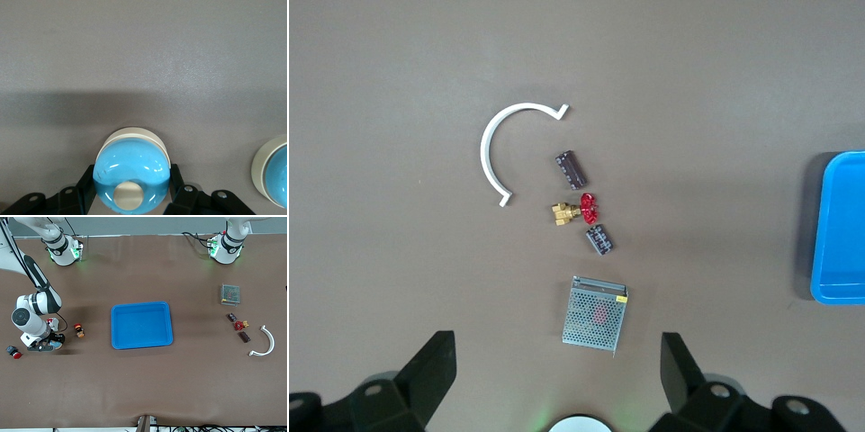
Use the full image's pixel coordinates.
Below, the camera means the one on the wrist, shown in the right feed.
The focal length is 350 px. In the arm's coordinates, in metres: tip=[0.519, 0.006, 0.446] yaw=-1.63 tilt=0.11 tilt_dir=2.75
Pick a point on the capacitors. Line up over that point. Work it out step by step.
Capacitors: at (569, 168)
Going straight down, the gripper lands at: (582, 210)
Error right in the image ≈ -0.021 m
Error up in the image ≈ 0.066 m
Image right, in the arm's axes = (cos(yaw), sin(yaw)) = (cos(-1.63), sin(-1.63)) = (-0.059, -0.998)
Image up, in the arm's axes = (-sin(yaw), cos(yaw)) = (0.998, -0.059)
Move = error right * image right + error up * image up = -0.021 * (-0.059, -0.998) + 0.066 * (0.998, -0.059) = (0.067, 0.017) m
Target = tip + move = (0.519, 0.006) + (0.067, 0.017) = (0.586, 0.023) m
Length of the move = sqrt(0.067^2 + 0.017^2) = 0.069 m
Lined up before the move (within 0.02 m)? 0.069 >= 0.02, so no
